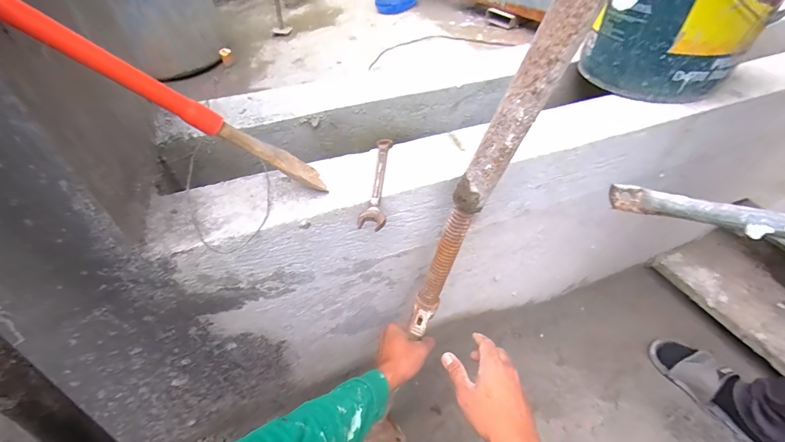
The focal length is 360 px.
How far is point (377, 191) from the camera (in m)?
0.492
